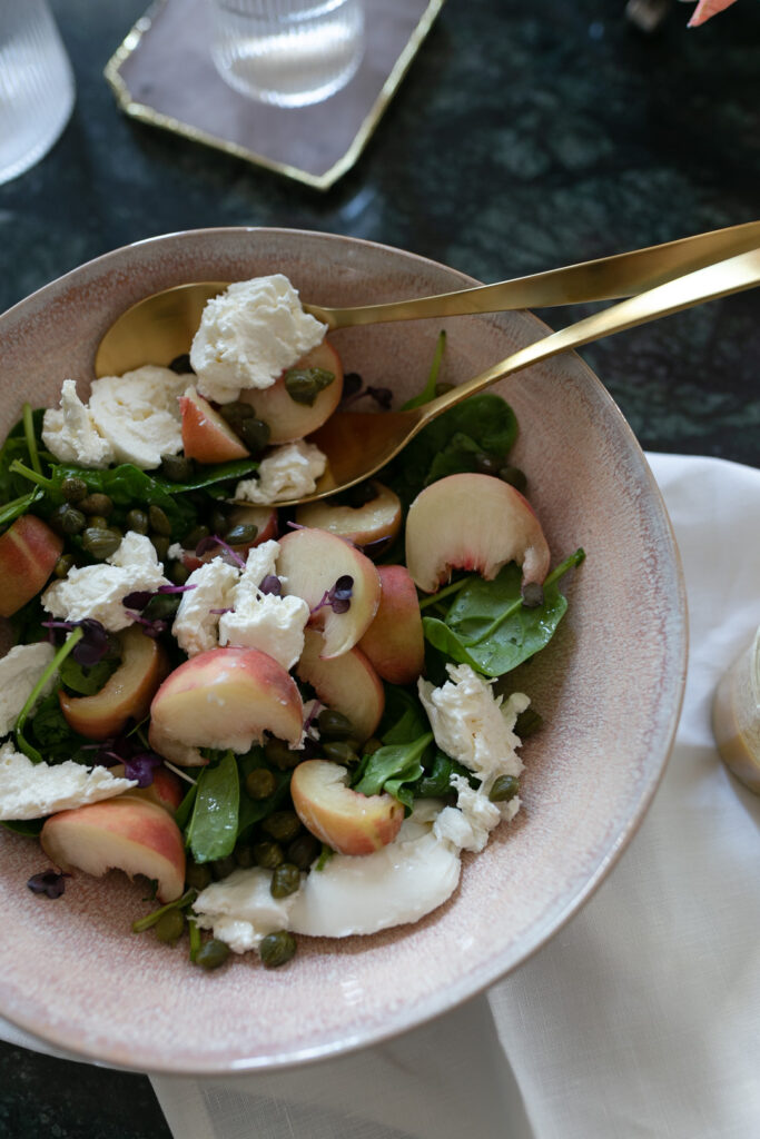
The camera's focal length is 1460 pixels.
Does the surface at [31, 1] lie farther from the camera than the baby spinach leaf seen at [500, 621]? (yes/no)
yes

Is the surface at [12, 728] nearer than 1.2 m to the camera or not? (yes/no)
yes

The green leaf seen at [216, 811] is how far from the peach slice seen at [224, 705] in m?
0.041 m

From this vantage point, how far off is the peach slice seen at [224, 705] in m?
0.528 m

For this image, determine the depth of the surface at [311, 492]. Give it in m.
0.598 m

